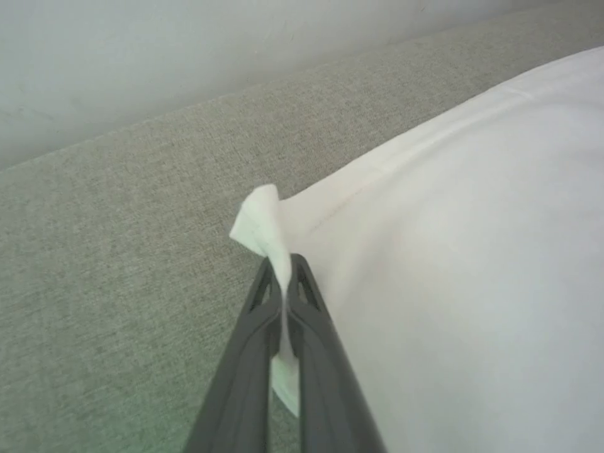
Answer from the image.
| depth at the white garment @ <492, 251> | 143 mm. |
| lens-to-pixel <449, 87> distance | 191 mm. |
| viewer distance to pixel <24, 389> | 103 mm. |
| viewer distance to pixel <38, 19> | 161 mm. |
